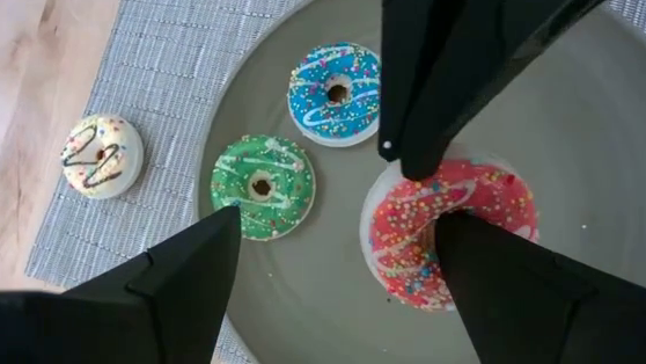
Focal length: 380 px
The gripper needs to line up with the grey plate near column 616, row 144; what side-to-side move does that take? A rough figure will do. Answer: right: 11 cm
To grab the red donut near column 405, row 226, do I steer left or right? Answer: right
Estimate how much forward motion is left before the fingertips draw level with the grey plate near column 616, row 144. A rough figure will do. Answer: 4 cm
